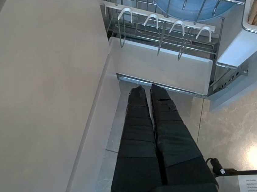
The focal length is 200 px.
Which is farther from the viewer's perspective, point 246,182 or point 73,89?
point 246,182

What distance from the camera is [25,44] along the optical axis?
175mm

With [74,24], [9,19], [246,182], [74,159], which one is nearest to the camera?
[9,19]

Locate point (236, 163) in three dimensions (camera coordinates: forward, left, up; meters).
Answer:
(0.830, -0.464, -0.294)

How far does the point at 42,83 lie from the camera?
0.212m

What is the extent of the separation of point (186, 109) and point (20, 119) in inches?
31.21

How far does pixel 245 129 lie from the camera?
2.836ft

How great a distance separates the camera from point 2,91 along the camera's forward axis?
0.520 ft

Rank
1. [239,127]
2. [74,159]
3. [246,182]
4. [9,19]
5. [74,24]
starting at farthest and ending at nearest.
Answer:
1. [239,127]
2. [246,182]
3. [74,159]
4. [74,24]
5. [9,19]

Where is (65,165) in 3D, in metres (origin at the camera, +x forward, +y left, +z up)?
(0.328, 0.104, -0.117)

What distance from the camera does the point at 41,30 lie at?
0.193 meters

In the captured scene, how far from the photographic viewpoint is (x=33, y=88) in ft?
0.645

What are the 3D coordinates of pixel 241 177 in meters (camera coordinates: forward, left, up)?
(0.589, -0.346, -0.252)

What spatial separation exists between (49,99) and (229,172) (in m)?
0.647

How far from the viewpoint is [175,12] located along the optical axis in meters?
0.450

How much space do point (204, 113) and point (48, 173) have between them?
76.9 cm

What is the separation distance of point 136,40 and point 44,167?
57.8 centimetres

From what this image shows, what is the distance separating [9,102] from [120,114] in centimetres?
72.7

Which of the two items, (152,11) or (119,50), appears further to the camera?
(119,50)

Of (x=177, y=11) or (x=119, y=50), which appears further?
(x=119, y=50)

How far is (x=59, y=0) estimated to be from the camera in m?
0.212

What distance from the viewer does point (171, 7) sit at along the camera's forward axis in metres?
0.445

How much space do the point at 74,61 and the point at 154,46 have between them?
492 millimetres
